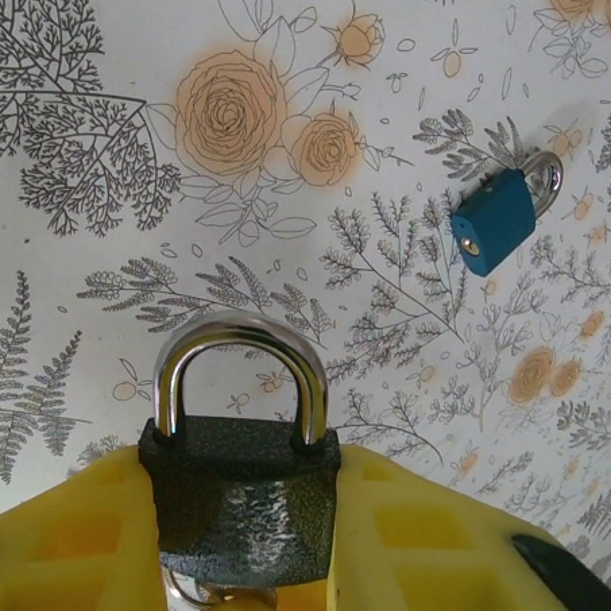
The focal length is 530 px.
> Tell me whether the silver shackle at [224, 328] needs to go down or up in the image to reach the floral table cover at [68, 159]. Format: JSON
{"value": "up"}
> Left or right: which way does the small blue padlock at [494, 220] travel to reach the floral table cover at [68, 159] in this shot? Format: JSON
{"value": "left"}
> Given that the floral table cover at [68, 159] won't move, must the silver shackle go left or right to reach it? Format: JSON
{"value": "left"}
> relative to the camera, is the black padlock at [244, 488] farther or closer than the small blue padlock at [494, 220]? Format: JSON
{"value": "closer"}
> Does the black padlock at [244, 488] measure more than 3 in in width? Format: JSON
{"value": false}
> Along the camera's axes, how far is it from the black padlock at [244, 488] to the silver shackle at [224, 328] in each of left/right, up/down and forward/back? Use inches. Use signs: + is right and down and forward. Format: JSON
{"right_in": -0.1, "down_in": -1.0, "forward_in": -0.1}
